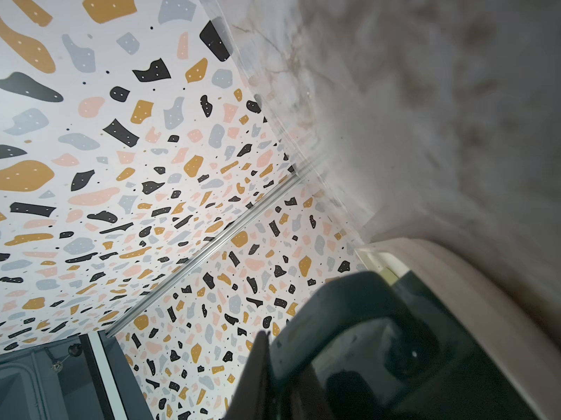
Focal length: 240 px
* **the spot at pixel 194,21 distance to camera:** 29.5 centimetres
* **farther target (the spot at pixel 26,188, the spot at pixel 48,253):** the spot at pixel 48,253
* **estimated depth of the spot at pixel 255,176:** 69.4 centimetres
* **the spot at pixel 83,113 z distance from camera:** 30.6 centimetres
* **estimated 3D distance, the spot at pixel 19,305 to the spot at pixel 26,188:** 38.1 centimetres
